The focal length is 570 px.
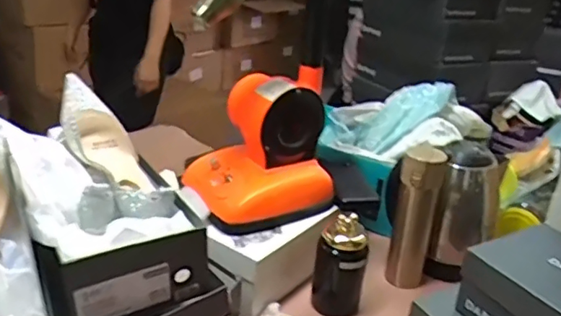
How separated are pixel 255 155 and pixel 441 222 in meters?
0.35

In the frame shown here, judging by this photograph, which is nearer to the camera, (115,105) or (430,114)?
(430,114)

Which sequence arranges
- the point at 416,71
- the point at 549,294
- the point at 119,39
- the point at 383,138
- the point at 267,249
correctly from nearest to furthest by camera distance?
1. the point at 549,294
2. the point at 267,249
3. the point at 383,138
4. the point at 416,71
5. the point at 119,39

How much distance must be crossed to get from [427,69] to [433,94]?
13.6cm

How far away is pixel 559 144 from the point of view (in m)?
1.10

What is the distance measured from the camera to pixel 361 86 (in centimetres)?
142.6

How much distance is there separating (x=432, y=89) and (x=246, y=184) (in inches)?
17.88

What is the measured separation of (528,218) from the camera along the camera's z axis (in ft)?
3.33

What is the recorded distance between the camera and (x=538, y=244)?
28.58 inches

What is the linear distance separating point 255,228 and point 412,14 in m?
0.64

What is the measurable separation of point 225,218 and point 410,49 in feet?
2.07

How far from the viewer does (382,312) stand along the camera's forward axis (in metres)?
0.91

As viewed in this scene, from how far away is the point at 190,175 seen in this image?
0.94m

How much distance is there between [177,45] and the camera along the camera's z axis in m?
2.09

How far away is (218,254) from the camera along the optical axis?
829mm

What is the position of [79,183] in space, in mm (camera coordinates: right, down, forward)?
(-241, 30, 687)

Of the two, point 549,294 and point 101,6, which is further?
point 101,6

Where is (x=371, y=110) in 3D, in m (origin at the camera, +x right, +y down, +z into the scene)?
(0.181, -0.095, 1.134)

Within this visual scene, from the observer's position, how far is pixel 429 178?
34.82 inches

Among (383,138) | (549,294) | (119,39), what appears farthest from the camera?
(119,39)

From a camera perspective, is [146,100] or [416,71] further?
[146,100]

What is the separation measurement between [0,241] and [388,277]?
60.6cm

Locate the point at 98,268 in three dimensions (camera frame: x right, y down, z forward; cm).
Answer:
(-19.1, 11.6, 60.1)
